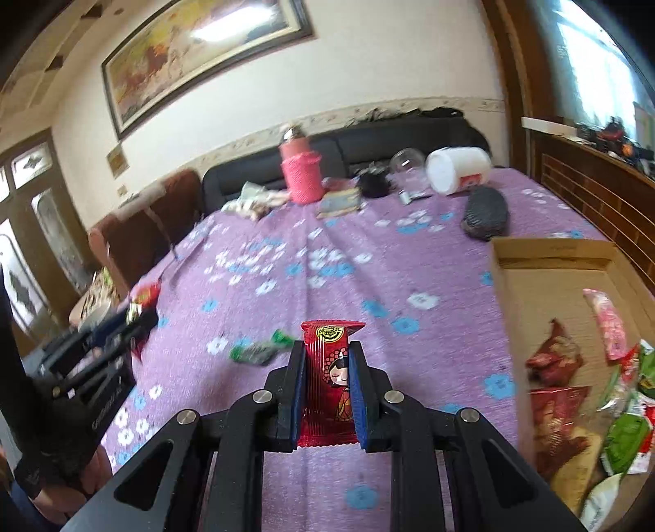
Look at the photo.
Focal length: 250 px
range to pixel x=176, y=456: 4.6 cm
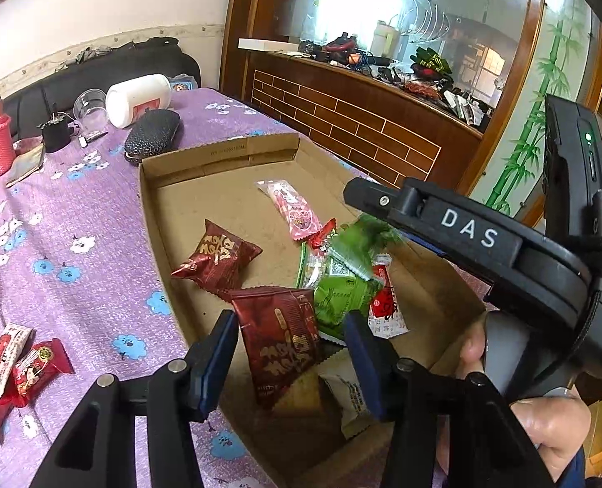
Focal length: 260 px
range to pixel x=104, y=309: 14.6 cm
